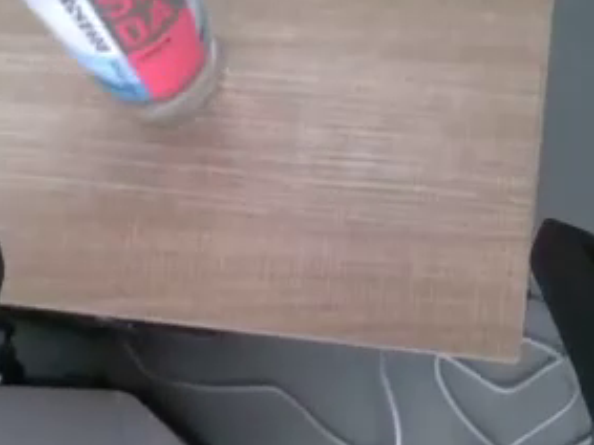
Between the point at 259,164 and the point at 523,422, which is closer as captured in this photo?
the point at 259,164

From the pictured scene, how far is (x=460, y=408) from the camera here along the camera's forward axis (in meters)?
1.054

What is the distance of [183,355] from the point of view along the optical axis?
41.90 inches

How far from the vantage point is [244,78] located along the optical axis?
0.351 m

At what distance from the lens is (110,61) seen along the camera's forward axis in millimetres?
251

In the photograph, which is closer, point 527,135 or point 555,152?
point 527,135

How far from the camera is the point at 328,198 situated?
13.53 inches

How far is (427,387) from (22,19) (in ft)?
2.805

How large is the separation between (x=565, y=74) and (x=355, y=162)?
34.72 inches

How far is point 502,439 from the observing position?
3.433ft

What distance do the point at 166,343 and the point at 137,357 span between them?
54 mm

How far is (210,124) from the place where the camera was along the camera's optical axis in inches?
13.69

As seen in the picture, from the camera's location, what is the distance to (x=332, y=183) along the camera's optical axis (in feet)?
1.131

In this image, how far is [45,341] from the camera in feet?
3.505

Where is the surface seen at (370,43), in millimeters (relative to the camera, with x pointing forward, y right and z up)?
(354, 35, 87)

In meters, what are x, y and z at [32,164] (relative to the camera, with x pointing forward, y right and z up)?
(0.344, -0.137, 0.030)

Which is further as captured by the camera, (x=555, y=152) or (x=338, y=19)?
(x=555, y=152)

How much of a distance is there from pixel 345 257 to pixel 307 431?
775 millimetres

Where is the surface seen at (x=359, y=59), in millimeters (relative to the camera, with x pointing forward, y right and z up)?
(353, 30, 79)

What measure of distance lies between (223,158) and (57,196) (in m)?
0.087

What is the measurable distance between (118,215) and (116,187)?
0.014 meters
